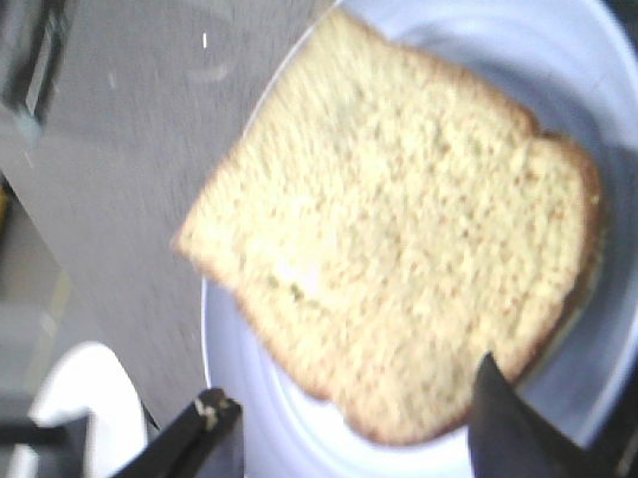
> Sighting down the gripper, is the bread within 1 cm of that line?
no
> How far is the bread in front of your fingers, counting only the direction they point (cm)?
about 6.2 cm
